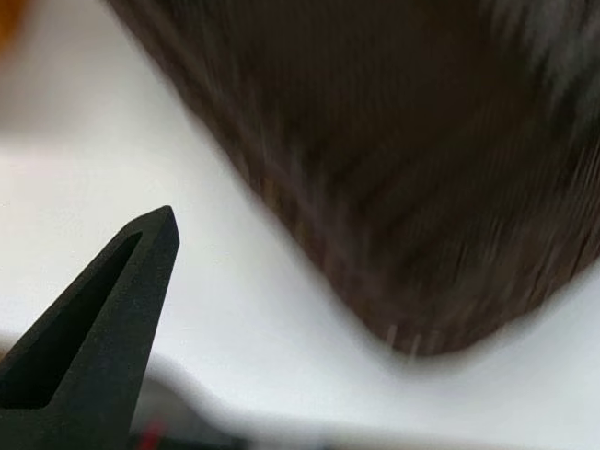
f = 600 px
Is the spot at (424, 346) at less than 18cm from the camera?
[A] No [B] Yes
A
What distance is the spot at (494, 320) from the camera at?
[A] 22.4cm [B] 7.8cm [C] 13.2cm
A
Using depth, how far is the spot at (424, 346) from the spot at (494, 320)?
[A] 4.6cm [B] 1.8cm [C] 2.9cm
C
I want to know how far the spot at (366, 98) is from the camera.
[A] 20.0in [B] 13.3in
B
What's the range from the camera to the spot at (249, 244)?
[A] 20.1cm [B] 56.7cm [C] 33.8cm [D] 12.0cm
C
